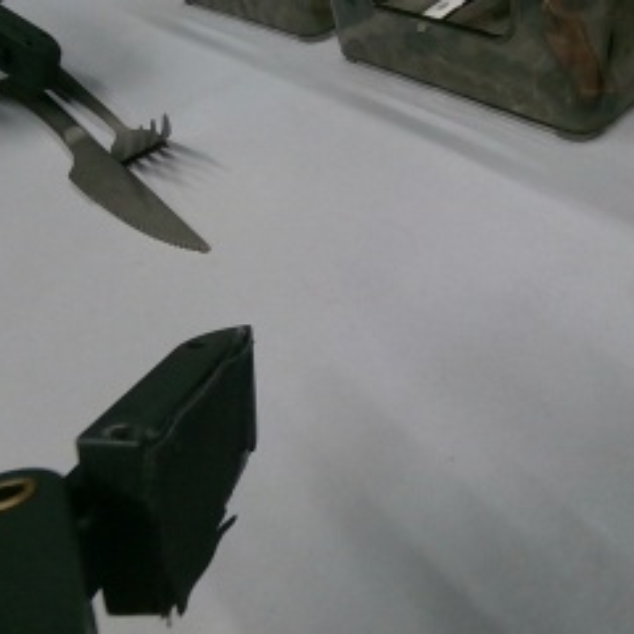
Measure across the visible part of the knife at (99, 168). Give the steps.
Physical size ≈ 2.1 cm
Edge pixels: (80, 189), (111, 156)
Size in the image = sqrt((111 - 80)^2 + (189 - 156)^2) = 45 px
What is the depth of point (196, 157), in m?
0.249
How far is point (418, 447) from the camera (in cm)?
14.1
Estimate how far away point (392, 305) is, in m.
0.174
